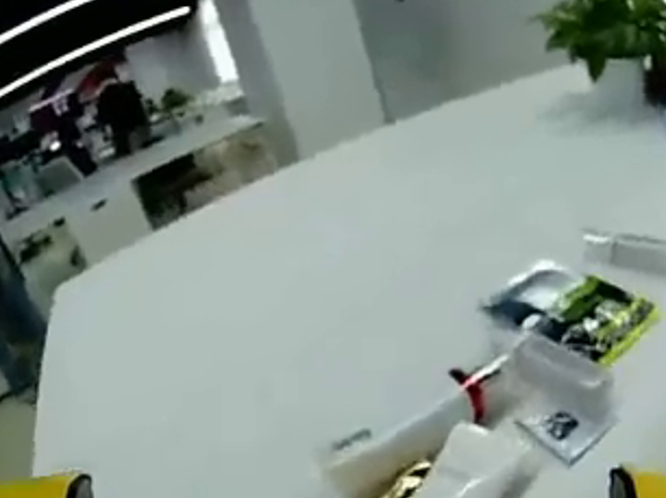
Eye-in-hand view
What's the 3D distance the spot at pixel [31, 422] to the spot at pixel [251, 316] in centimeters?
190.0 centimetres
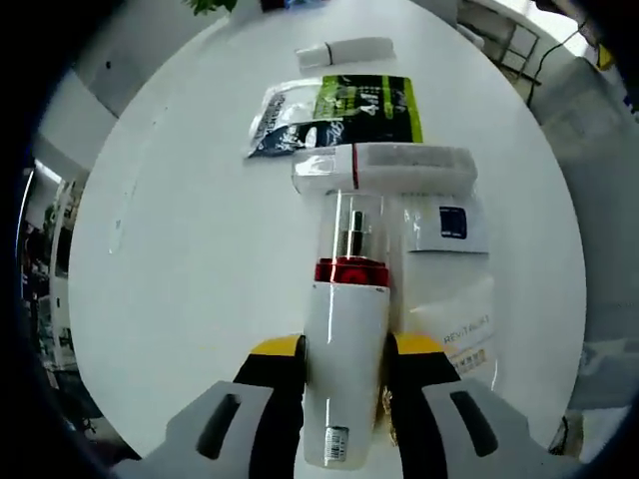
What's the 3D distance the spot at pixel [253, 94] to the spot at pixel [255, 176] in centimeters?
13.4 centimetres
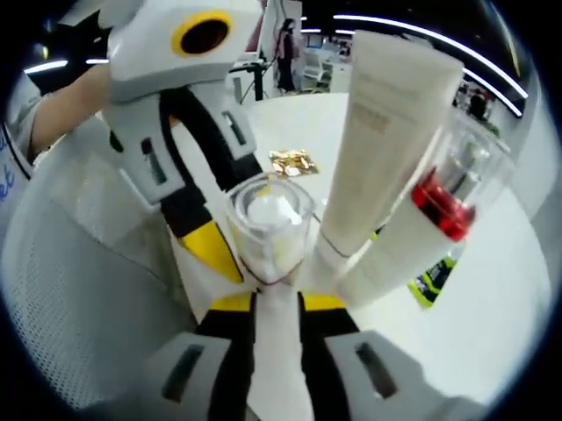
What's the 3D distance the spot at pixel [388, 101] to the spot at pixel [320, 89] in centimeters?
350.8 centimetres
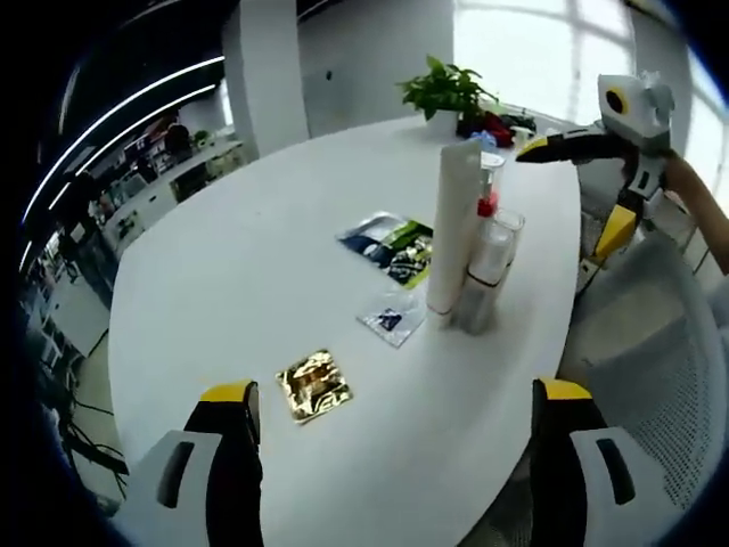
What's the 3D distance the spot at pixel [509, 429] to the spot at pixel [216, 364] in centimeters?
32.3 centimetres
